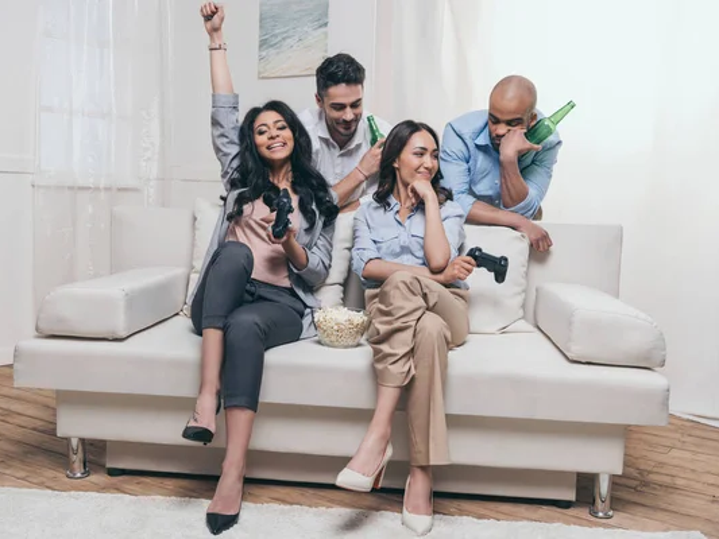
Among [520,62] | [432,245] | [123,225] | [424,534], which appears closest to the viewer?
[424,534]

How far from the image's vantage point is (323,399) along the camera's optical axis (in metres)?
1.79

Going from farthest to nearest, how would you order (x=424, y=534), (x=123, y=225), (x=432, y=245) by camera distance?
(x=123, y=225), (x=432, y=245), (x=424, y=534)

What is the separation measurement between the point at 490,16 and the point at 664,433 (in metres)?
1.79

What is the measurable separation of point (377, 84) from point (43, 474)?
223 cm

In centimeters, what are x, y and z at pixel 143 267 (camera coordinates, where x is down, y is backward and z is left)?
(-1, -235, 67)

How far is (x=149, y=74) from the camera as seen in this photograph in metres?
3.63

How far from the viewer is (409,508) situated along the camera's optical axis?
1726mm

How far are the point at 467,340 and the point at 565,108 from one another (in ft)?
3.05

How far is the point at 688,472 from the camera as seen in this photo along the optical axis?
2271mm

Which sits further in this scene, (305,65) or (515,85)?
(305,65)

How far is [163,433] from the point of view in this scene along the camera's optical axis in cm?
188

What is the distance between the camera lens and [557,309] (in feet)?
6.49

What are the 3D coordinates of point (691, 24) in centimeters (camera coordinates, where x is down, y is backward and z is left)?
(-91, -285, -124)

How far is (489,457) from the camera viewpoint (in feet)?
5.93

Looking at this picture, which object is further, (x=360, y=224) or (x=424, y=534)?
(x=360, y=224)

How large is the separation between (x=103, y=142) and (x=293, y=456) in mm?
2071

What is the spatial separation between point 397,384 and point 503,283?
2.11ft

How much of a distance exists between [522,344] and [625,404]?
1.17ft

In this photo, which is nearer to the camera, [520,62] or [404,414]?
[404,414]

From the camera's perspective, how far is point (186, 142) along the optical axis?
3985 millimetres

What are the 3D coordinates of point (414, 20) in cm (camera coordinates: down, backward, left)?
(-111, -338, -25)

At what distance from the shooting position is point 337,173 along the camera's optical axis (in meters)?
2.59
